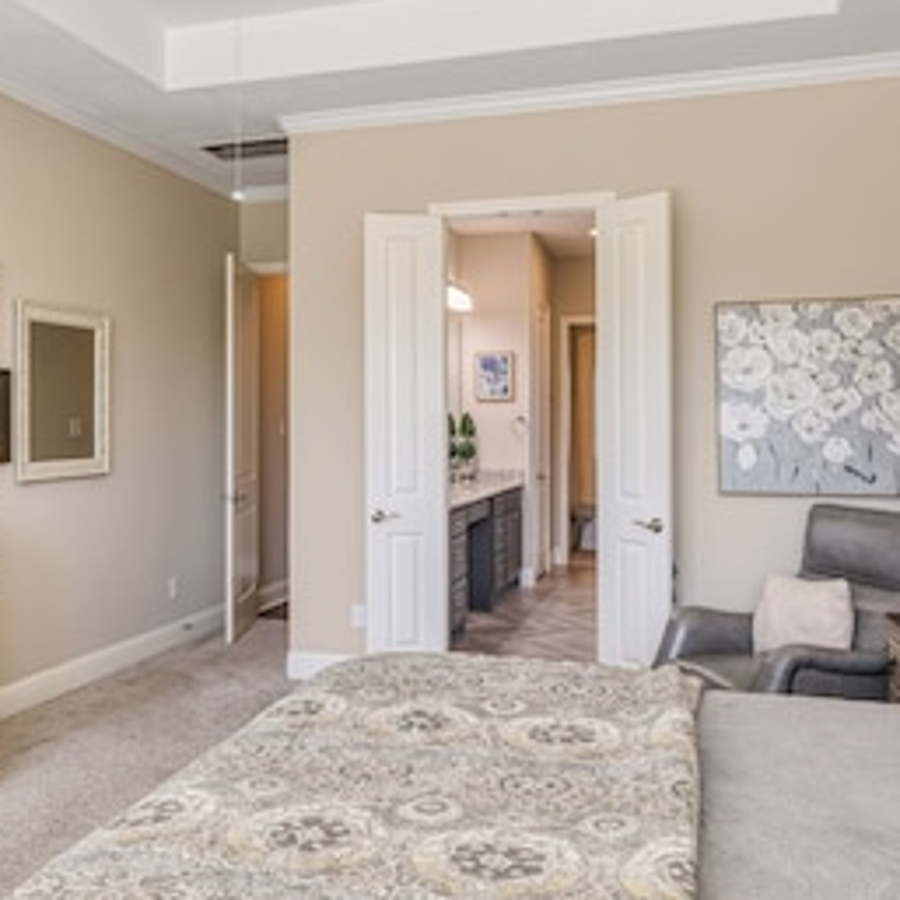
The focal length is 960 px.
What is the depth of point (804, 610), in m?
3.406
